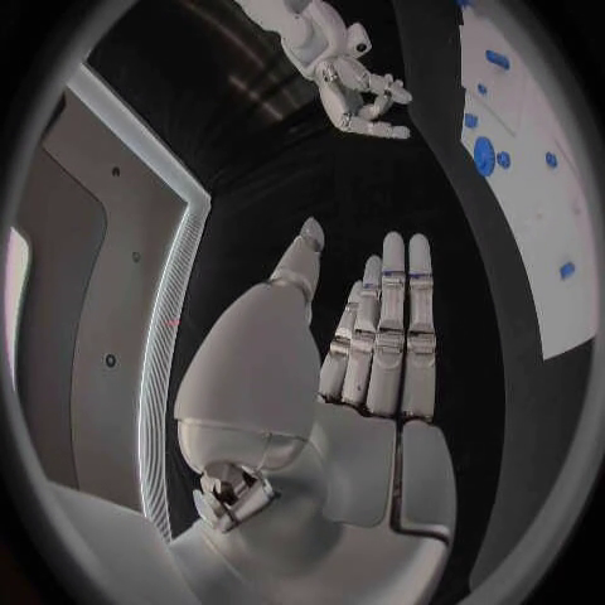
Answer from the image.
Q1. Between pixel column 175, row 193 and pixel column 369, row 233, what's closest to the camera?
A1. Pixel column 369, row 233

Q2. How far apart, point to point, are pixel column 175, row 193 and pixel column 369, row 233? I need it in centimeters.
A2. Roughly 142.2 centimetres

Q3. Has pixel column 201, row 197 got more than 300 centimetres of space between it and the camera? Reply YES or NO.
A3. NO

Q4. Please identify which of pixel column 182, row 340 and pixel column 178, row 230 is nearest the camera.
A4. Pixel column 182, row 340

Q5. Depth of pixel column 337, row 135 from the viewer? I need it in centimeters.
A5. Roughly 87.1 centimetres

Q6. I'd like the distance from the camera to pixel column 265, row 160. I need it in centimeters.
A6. Roughly 116.2 centimetres

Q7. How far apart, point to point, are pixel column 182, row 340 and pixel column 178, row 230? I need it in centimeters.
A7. Roughly 69.8 centimetres

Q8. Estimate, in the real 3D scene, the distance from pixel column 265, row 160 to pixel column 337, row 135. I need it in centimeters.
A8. Roughly 59.2 centimetres

